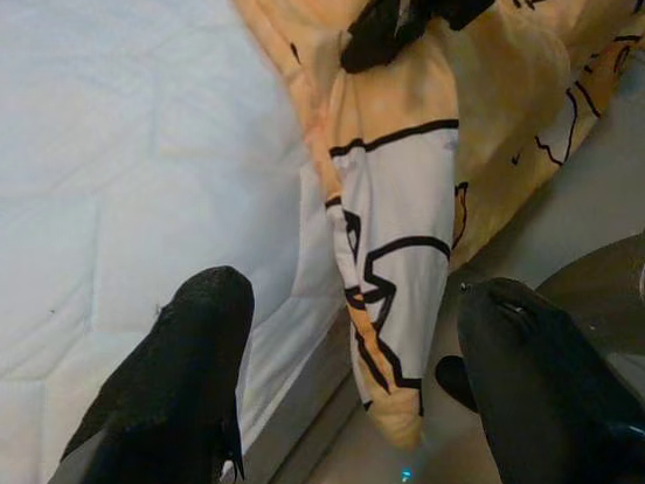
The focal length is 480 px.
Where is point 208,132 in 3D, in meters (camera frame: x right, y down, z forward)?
(-0.069, -0.066, 0.292)

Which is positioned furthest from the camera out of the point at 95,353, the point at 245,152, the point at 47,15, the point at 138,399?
the point at 47,15

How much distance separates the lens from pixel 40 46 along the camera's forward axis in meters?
0.33

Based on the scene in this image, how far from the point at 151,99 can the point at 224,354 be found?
262 millimetres

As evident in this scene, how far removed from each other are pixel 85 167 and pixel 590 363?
28.3cm

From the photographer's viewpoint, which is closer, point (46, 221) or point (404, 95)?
point (46, 221)

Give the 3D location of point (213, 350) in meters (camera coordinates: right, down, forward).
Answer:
(-0.017, 0.017, 0.074)

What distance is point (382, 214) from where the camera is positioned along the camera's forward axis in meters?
0.30

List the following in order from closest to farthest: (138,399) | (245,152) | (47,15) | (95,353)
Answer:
(138,399) → (95,353) → (245,152) → (47,15)

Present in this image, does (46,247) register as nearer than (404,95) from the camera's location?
Yes

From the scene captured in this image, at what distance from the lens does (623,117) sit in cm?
98.5

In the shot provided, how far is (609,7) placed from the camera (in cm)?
47.6

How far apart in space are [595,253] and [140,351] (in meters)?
0.44

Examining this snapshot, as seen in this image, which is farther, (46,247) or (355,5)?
(355,5)

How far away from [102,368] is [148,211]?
8.8 cm

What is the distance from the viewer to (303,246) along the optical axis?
0.29 metres

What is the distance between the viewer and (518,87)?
0.40m

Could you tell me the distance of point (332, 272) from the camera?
30.6 centimetres

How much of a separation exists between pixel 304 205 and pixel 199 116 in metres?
0.09

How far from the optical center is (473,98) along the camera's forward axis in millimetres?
375

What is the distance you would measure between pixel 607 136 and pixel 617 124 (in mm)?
37

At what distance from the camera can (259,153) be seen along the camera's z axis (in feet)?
0.96

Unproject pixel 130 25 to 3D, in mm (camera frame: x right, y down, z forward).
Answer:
(-134, -150, 333)
